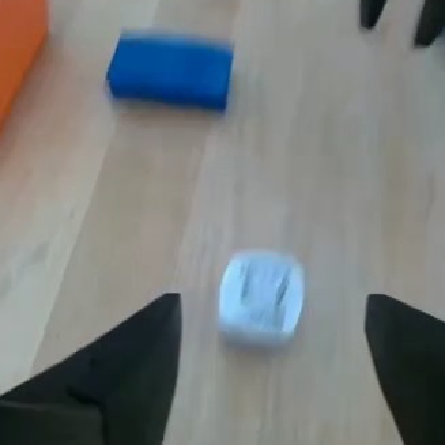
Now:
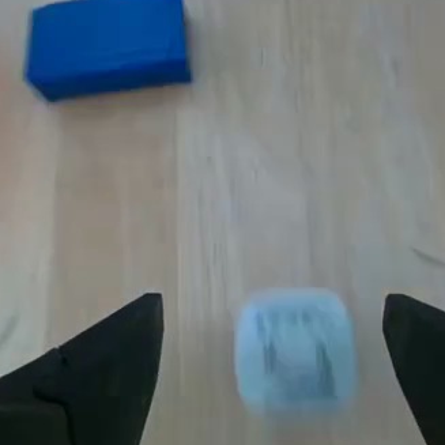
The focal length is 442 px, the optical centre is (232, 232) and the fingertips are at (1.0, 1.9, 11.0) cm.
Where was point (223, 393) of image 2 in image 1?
[198, 332]
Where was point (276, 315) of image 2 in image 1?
[254, 265]
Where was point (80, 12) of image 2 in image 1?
[159, 47]
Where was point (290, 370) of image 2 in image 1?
[257, 304]
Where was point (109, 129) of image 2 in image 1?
[154, 132]
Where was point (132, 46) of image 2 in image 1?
[190, 80]
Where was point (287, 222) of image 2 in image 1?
[270, 225]
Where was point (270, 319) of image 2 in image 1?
[250, 266]
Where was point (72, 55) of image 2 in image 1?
[145, 72]
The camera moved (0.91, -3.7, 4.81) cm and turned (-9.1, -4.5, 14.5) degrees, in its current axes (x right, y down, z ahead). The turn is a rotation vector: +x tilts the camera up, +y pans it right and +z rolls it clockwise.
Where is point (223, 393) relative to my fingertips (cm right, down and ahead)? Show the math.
Match in image 1: (198, 332)
Lens distortion: small
Corrected for the turn = (198, 332) rotated by (9.1, 4.5, -14.5) degrees = (250, 262)
Parallax in y = 262 - 393 = -131 px
Pixels from centre = 262 - 232 = 30 px
Depth = (focal length * move down - pixels from centre * move ahead) / parallax = (442 * (-3.7) - 30 * 4.81) / (-131) = (-1635.4 - 144.3) / (-131) = -1779.7 / (-131) = 13.6 cm
Right of the camera = (x - centre x) * depth / focal length = (223 - 232) * 13.6 / 442 = -0.3 cm
Down from the camera = (y - centre y) * depth / focal length = (393 - 232) * 13.6 / 442 = 5.0 cm
From the fingertips = (right, down, depth) - fingertips = (-0.3, 5.0, 13.6) - (1.0, 1.9, 11.0) = (-1.3, 3.1, 2.6) cm
If I closed now, would that point be between the fingertips? no
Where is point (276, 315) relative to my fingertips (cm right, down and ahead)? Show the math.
Match in image 1: (254, 265)
Lens distortion: small
Corrected for the turn = (254, 265) rotated by (9.1, 4.5, -14.5) degrees = (288, 184)
Parallax in y = 184 - 315 = -131 px
Pixels from centre = 184 - 232 = -48 px
Depth = (focal length * move down - pixels from centre * move ahead) / parallax = (442 * (-3.7) - (-48) * 4.81) / (-131) = (-1635.4 - (-230.88)) / (-131) = -1404.52 / (-131) = 10.7 cm
Right of the camera = (x - centre x) * depth / focal length = (276 - 232) * 10.7 / 442 = 1.1 cm
Down from the camera = (y - centre y) * depth / focal length = (315 - 232) * 10.7 / 442 = 2.0 cm
From the fingertips = (right, down, depth) - fingertips = (1.1, 2.0, 10.7) - (1.0, 1.9, 11.0) = (0.1, 0.1, -0.3) cm
If I closed now, would that point be between the fingertips? yes
